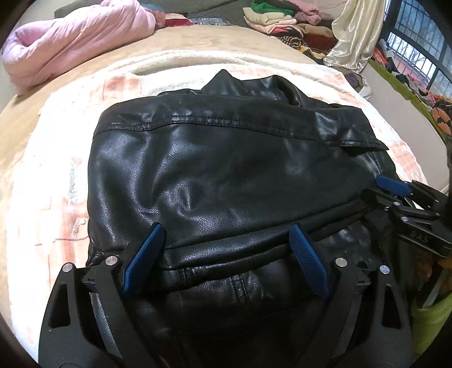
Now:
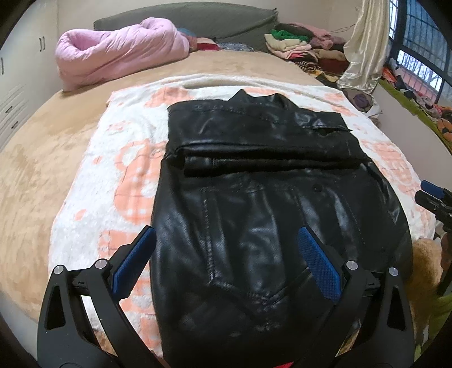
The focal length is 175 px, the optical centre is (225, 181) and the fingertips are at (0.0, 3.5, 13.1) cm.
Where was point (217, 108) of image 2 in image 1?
[180, 121]
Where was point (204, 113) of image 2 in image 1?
[155, 136]
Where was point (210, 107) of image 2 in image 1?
[166, 117]
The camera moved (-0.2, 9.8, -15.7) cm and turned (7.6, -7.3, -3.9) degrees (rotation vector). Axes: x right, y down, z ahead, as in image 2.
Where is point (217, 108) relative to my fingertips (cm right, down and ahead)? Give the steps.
Same point in image 1: (180, 121)
Lens distortion: small
Without the rotation = (180, 121) rotated by (-7.6, 7.3, 3.9) degrees = (207, 145)
Parallax in y = 145 - 108 = 37 px
Pixels from centre = 145 - 181 = -36 px
Depth = (focal length * move down - pixels from centre * move ahead) / parallax = (175 * 9.8 - (-36) * (-15.7)) / 37 = (1715 - 565.2) / 37 = 1149.8 / 37 = 31.1 cm
Right of the camera ≈ -1.6 cm
Down from the camera ≈ -13.7 cm
From the fingertips = (right, down, depth) - fingertips = (-1.6, -13.7, 31.1) - (0.0, 3.5, 13.1) = (-1.6, -17.2, 18.0) cm
Would the fingertips close on that exact spot? no
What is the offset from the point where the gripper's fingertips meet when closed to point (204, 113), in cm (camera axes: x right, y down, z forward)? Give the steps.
Same point in image 1: (155, 136)
Lens distortion: small
Without the rotation = (155, 136) rotated by (-7.6, 7.3, 3.9) degrees = (183, 158)
Parallax in y = 158 - 113 = 45 px
Pixels from centre = 158 - 181 = -23 px
Depth = (focal length * move down - pixels from centre * move ahead) / parallax = (175 * 9.8 - (-23) * (-15.7)) / 45 = (1715 - 361.1) / 45 = 1353.9 / 45 = 30.1 cm
Right of the camera ≈ -3.8 cm
Down from the camera ≈ -12.4 cm
From the fingertips = (right, down, depth) - fingertips = (-3.8, -12.4, 30.1) - (0.0, 3.5, 13.1) = (-3.8, -15.9, 17.0) cm
Would the fingertips close on that exact spot? no
